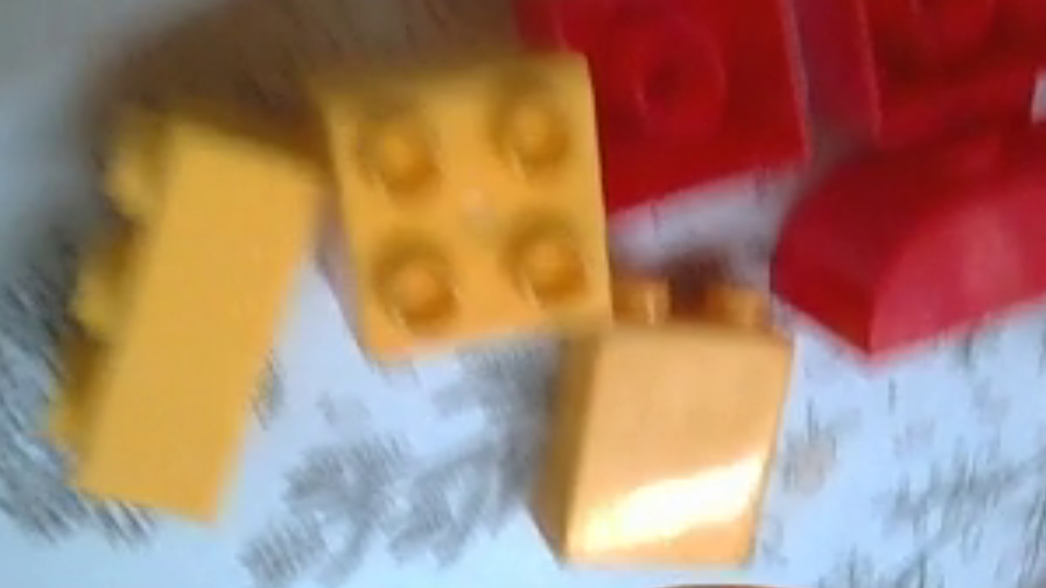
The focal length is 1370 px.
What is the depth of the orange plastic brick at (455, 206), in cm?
16.4
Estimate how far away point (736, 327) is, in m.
0.203
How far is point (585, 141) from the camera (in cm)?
16.3
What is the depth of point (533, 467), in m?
0.217
